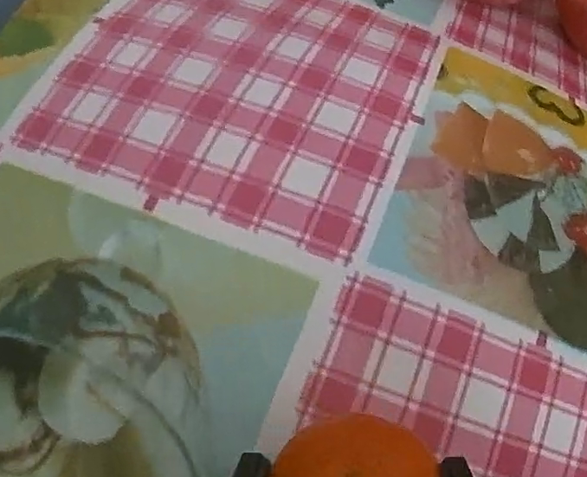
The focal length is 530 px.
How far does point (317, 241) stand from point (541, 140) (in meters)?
0.100

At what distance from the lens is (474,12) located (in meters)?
0.229

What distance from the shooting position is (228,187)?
158mm

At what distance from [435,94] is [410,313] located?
0.290 ft

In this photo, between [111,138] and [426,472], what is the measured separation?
0.443 ft

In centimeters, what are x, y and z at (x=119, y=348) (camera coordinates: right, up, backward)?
(-4.6, -2.7, -13.2)

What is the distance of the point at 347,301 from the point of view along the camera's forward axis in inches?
5.67

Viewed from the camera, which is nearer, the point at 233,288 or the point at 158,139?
the point at 233,288

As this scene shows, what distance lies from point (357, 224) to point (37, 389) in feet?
0.331

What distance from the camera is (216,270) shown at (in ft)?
0.477

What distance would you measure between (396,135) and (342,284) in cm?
5.8

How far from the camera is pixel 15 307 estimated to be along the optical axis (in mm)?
135

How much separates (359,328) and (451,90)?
0.103m

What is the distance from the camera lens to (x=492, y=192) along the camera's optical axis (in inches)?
6.56

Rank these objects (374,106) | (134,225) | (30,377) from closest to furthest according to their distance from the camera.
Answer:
(30,377) → (134,225) → (374,106)

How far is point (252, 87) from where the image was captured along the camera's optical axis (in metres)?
0.178

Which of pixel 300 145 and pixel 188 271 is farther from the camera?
pixel 300 145

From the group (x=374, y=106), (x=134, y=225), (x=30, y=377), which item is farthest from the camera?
(x=374, y=106)

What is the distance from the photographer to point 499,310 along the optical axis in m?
0.147

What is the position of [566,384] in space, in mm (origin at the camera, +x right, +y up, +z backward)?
(80, -41, -137)

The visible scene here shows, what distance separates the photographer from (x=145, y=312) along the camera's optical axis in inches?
5.43

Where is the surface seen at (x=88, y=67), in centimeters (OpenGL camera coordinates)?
(-7.5, 6.5, -17.9)

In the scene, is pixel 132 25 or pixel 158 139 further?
pixel 132 25
